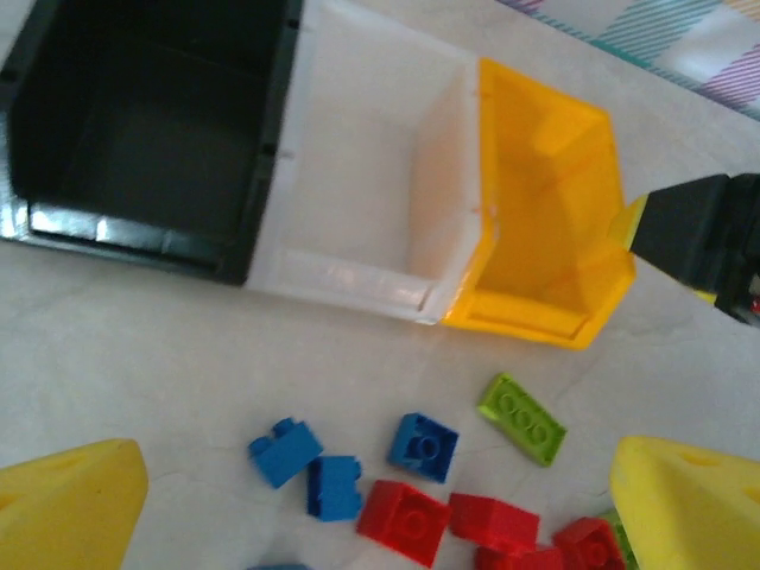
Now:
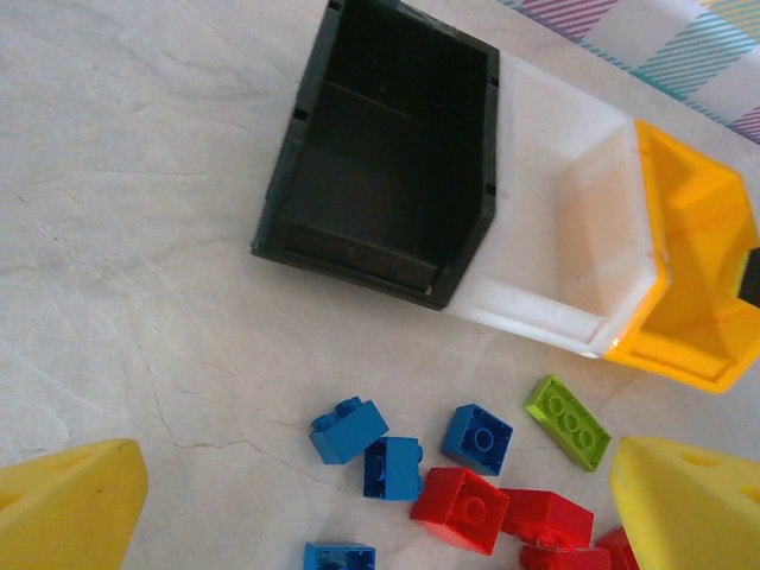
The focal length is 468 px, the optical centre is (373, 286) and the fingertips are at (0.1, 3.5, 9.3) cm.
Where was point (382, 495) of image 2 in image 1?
[320, 516]
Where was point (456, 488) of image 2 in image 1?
[394, 504]
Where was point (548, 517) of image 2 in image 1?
[491, 524]
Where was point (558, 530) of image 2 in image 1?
[503, 536]
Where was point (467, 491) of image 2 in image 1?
[406, 506]
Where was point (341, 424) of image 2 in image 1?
[273, 448]
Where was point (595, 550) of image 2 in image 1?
[543, 551]
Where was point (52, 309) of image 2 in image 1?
out of view
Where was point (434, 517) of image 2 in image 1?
[374, 533]
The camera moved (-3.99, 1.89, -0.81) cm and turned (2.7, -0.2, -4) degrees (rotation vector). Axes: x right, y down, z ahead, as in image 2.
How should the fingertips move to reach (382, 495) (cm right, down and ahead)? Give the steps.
Same point in image 1: (320, 516)
Lens distortion: small
Without the rotation = (320, 516) rotated by (-2.7, 0.2, 4) degrees = (303, 540)
Disparity in x = 303 - 382 = -79 px
Pixels from centre = 303 - 373 = -70 px
Depth = (focal length × move right - pixels from centre × move ahead) / disparity = (468 × (-3.99) - (-70) × (-0.81)) / (-79) = (-1867.32 - 56.7) / (-79) = -1924.02 / (-79) = 24.4 cm
Right of the camera = (x - centre x) × depth / focal length = (382 - 373) × 24.4 / 468 = 0.5 cm
Down from the camera = (y - centre y) × depth / focal length = (495 - 286) × 24.4 / 468 = 10.9 cm
Offset = (right, down, depth) - fingertips = (0.5, 10.9, 24.4) - (0.1, 3.5, 9.3) = (0.4, 7.4, 15.1) cm
Would closing now pinch that exact spot? no
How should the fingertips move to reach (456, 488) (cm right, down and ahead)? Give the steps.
Same point in image 1: (394, 504)
Lens distortion: small
Without the rotation = (394, 504) rotated by (-2.7, 0.2, 4) degrees = (380, 532)
Disparity in x = 380 - 456 = -76 px
Pixels from centre = 380 - 373 = 7 px
Depth = (focal length × move right - pixels from centre × move ahead) / disparity = (468 × (-3.99) - 7 × (-0.81)) / (-76) = (-1867.32 - (-5.67)) / (-76) = -1861.65 / (-76) = 24.5 cm
Right of the camera = (x - centre x) × depth / focal length = (456 - 373) × 24.5 / 468 = 4.3 cm
Down from the camera = (y - centre y) × depth / focal length = (488 - 286) × 24.5 / 468 = 10.6 cm
Offset = (right, down, depth) - fingertips = (4.3, 10.6, 24.5) - (0.1, 3.5, 9.3) = (4.2, 7.1, 15.2) cm
Would closing now pinch that exact spot? no
